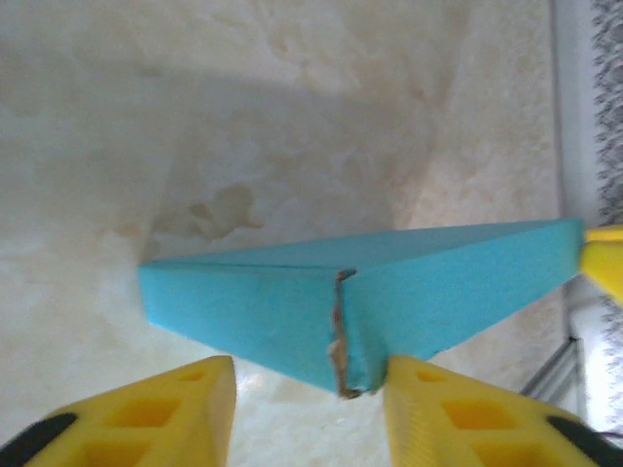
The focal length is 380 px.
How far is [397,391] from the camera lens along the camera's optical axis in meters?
0.079

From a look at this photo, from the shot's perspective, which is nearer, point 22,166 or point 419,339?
point 419,339

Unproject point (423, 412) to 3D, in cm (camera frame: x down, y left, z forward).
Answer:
(3.0, -2.0, 6.5)

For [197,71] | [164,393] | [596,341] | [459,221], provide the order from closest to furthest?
1. [164,393]
2. [197,71]
3. [459,221]
4. [596,341]

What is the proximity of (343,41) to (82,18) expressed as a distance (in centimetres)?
16.9

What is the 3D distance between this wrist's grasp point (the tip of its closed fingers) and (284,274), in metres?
0.027

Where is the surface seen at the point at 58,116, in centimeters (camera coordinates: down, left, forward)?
(-5.0, 10.2, 15.7)

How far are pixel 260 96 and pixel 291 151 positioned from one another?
0.037 m

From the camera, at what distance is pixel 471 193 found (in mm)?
398

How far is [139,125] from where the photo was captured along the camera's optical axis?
7.02 inches

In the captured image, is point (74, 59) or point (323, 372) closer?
point (323, 372)

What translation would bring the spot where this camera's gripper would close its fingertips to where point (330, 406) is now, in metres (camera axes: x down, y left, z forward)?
(0.082, -0.017, 0.168)

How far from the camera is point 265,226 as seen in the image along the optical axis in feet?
0.741

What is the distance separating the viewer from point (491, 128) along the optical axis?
0.431 m

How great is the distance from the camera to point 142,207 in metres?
0.179

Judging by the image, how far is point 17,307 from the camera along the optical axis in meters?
0.147

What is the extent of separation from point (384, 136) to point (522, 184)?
29.2 cm

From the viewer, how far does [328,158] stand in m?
0.260

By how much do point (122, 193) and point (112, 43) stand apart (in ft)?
0.221

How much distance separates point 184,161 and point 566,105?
0.687 m

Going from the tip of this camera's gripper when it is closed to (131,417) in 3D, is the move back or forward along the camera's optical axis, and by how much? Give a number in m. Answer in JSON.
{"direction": "back", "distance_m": 0.023}

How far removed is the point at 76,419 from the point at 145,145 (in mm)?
144

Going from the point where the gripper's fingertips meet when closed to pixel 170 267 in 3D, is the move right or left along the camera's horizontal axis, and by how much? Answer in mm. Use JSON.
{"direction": "left", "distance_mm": 56}

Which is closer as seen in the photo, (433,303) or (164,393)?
(164,393)

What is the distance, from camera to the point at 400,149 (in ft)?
1.034

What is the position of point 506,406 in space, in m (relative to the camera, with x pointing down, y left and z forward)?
(0.030, -0.036, 0.067)

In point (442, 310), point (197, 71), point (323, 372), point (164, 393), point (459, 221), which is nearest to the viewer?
point (164, 393)
